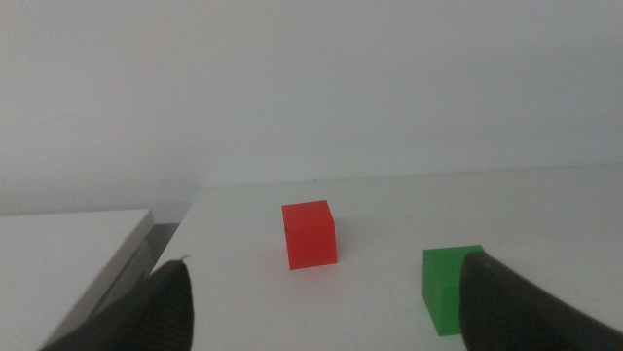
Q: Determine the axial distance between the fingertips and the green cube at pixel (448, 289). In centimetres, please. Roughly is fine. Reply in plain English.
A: Only counting the approach direction, the green cube at pixel (448, 289) is forward of the fingertip plane by 17 centimetres.
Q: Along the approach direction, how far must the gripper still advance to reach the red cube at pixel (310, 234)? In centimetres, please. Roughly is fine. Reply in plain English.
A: For the fingertips to be even with the red cube at pixel (310, 234), the arm must advance 28 centimetres.
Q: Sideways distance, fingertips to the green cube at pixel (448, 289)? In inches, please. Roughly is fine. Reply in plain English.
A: The side offset from the fingertips to the green cube at pixel (448, 289) works out to 4 inches to the right.
